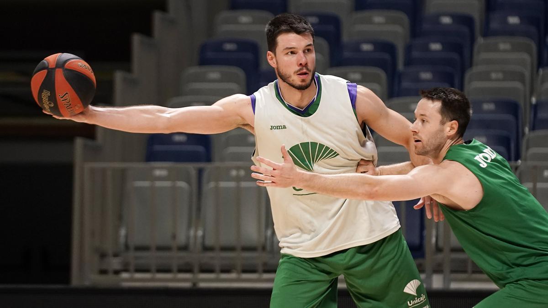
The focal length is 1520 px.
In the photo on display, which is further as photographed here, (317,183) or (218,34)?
(218,34)

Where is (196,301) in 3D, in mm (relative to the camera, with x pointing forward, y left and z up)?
(10227, 524, -993)

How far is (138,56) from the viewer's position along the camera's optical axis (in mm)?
15016

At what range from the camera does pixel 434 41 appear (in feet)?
50.3

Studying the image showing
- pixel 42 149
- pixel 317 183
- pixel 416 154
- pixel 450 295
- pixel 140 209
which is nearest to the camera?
pixel 317 183

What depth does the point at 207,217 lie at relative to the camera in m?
11.6

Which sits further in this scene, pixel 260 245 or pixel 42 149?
pixel 42 149

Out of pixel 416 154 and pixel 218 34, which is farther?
pixel 218 34

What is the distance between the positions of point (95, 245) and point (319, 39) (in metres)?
4.72

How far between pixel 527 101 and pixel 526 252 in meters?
8.46

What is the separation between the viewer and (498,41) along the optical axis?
49.8ft

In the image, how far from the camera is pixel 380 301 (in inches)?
268

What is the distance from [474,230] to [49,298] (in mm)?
4682

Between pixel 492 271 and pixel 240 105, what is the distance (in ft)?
4.59

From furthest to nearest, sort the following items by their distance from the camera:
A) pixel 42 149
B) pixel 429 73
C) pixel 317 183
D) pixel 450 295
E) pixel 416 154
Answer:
pixel 42 149 > pixel 429 73 > pixel 450 295 > pixel 416 154 > pixel 317 183

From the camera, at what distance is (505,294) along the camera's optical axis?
6129mm

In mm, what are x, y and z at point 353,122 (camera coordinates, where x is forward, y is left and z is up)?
(6820, -358, 139)

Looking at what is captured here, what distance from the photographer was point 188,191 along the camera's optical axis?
11742mm

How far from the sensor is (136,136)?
14289mm

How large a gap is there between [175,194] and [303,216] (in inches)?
170

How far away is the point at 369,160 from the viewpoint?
6.94 metres

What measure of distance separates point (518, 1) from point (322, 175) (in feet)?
36.1

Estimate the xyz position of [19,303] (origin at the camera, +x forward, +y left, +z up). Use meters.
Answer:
(10.29, 1.72, -1.01)
